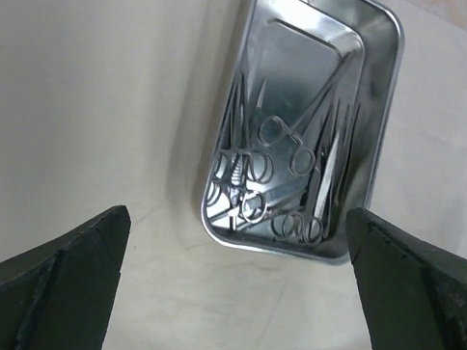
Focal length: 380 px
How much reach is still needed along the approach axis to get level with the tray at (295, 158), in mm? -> It's 158 mm.
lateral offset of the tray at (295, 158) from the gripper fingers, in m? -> From here, 0.055 m to the right.
